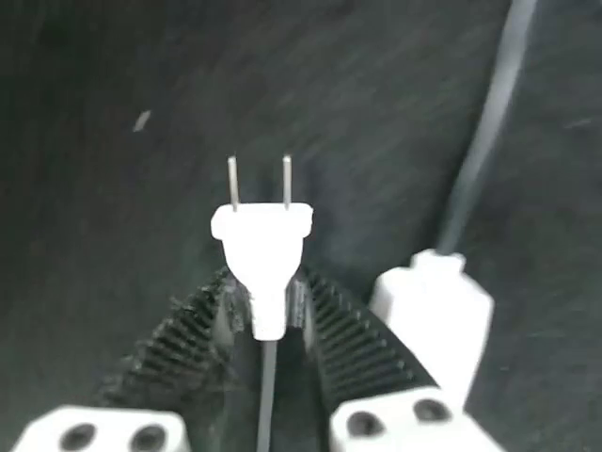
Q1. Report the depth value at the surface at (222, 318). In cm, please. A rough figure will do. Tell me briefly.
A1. 10 cm from the camera.

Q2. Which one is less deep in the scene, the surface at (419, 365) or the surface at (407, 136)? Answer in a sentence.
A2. The closer one is the surface at (419, 365).

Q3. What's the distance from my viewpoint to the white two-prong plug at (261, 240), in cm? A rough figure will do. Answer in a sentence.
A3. The depth is 11 cm.

